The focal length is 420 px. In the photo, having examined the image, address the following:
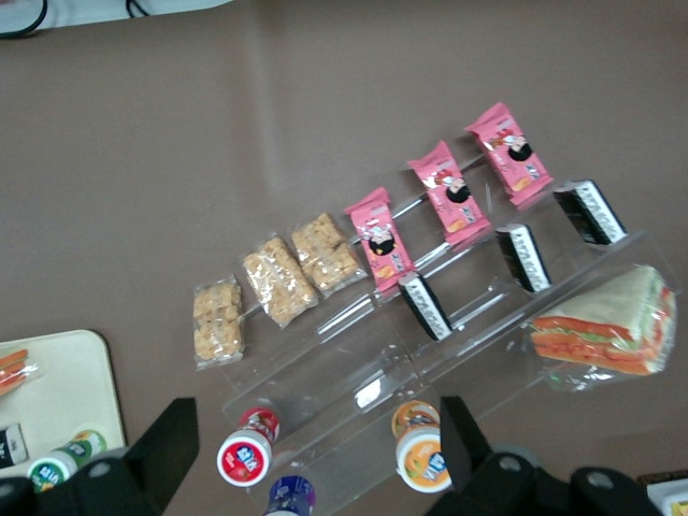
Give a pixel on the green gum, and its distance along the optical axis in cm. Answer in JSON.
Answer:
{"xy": [59, 463], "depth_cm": 52.3}

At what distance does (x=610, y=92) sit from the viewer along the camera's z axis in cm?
57.2

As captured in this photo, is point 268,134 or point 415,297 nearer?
point 415,297

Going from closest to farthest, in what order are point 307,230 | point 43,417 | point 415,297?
point 415,297 → point 307,230 → point 43,417

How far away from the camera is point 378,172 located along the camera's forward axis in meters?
0.583

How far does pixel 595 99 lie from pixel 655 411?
45.5 cm

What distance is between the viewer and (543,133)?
1.890ft

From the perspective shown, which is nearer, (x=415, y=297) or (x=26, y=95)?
(x=415, y=297)

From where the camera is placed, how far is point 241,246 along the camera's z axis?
1.936ft

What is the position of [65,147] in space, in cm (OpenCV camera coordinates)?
(-40.6, -15.9, 58.7)

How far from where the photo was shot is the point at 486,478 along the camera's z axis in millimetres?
91

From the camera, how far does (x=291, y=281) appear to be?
550 mm

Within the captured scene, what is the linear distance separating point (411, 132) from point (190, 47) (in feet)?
1.090

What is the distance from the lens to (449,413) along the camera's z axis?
0.405 ft

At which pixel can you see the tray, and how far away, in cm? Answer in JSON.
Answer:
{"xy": [59, 381], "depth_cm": 60.2}

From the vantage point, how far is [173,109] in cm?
58.3

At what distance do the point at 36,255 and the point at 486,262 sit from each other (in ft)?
2.131

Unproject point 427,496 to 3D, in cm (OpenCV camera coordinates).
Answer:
(11.5, 34.9, 60.3)

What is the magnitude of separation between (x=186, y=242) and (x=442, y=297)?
37.3cm
